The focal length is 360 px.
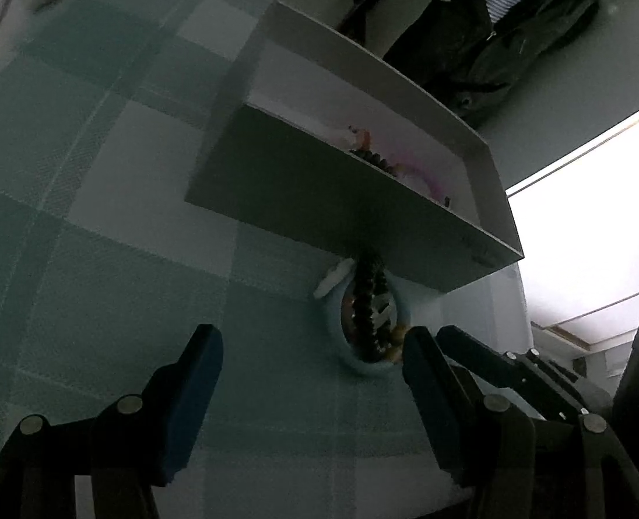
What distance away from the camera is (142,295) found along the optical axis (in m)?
0.117

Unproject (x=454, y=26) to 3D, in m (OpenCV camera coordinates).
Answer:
(0.202, -0.341, 0.424)

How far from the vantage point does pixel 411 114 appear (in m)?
0.205

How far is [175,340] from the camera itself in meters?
0.119

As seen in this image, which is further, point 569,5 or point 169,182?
point 569,5

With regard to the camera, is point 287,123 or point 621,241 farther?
point 621,241

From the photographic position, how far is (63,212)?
10.8 cm

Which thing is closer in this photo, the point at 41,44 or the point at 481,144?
the point at 41,44

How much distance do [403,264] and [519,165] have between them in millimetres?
391

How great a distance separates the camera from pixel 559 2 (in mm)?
329

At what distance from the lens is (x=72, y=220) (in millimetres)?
109

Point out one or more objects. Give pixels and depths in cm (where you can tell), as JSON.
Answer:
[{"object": "bracelet", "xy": [369, 308]}, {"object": "dark jacket", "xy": [504, 28], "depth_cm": 39.2}]

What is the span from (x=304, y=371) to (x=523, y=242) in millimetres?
586

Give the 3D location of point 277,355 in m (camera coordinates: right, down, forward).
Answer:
(-0.017, 0.039, 0.141)

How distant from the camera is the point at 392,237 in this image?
16.5cm

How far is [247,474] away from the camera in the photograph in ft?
0.370

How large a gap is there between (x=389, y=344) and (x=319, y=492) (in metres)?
0.076

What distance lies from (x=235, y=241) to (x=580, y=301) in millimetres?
1018
